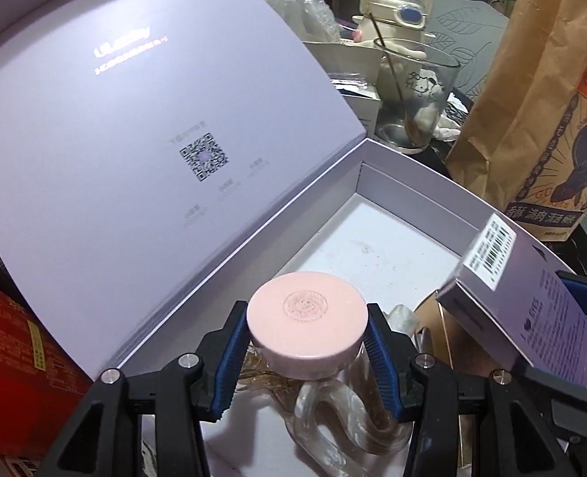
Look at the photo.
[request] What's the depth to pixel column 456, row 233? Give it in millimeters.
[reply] 178 mm.
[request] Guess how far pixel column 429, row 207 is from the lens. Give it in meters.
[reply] 0.181 m.
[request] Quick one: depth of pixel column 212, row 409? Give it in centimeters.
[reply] 6.5 cm.
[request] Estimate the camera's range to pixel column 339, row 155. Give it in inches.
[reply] 6.7 in.
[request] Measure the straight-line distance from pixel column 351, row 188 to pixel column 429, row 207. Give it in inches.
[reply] 2.5 in.
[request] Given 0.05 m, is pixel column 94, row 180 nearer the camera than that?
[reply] No.
